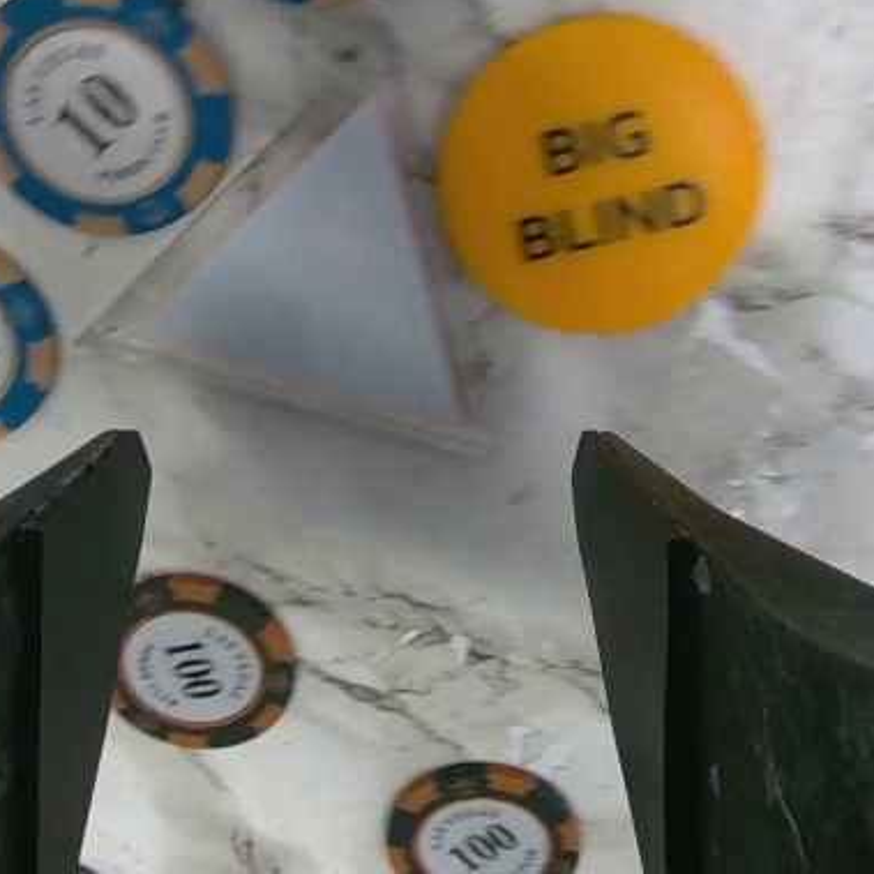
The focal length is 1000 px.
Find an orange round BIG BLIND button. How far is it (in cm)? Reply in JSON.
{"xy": [600, 146], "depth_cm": 14.9}
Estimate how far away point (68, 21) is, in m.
0.146
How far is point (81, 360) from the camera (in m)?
0.171
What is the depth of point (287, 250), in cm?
16.1
